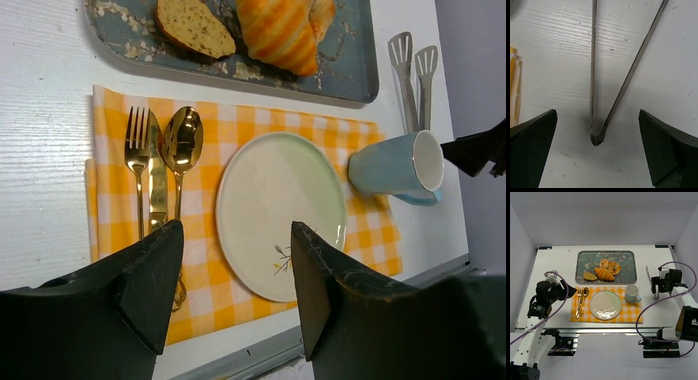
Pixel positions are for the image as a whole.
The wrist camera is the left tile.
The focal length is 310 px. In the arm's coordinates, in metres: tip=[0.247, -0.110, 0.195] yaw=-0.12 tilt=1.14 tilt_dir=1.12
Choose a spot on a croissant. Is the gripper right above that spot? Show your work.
Croissant: at (277, 28)
Going straight down, the gripper lands at: (134, 234)
Gap right in the picture ≈ 0.122 m
Gap up in the picture ≈ 0.226 m
Picture right, in the arm's axes = (cos(yaw), sin(yaw)) = (cos(-0.12), sin(-0.12)) = (0.993, -0.120)
Picture up, in the arm's axes = (-sin(yaw), cos(yaw)) = (0.120, 0.993)
Move = gap right · picture right + gap up · picture up = 0.122 · (0.993, -0.120) + 0.226 · (0.120, 0.993) = (0.148, 0.210) m
Target = tip + move = (0.247, -0.110) + (0.148, 0.210) = (0.395, 0.100) m
Distance to move = √(0.148² + 0.210²) = 0.257 m
Lined up (within 0.02 m)? 0.257 ≥ 0.02, so no
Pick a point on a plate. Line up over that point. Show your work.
Plate: at (280, 210)
Going straight down, the gripper lands at: (134, 234)
Gap right in the picture ≈ 0.176 m
Gap up in the picture ≈ 0.033 m
Picture right, in the arm's axes = (cos(yaw), sin(yaw)) = (cos(-0.12), sin(-0.12)) = (0.993, -0.120)
Picture up, in the arm's axes = (-sin(yaw), cos(yaw)) = (0.120, 0.993)
Move = gap right · picture right + gap up · picture up = 0.176 · (0.993, -0.120) + 0.033 · (0.120, 0.993) = (0.179, 0.012) m
Target = tip + move = (0.247, -0.110) + (0.179, 0.012) = (0.426, -0.098) m
Distance to move = √(0.179² + 0.012²) = 0.179 m
Lined up before moving (within 0.02 m)? 0.179 ≥ 0.02, so no
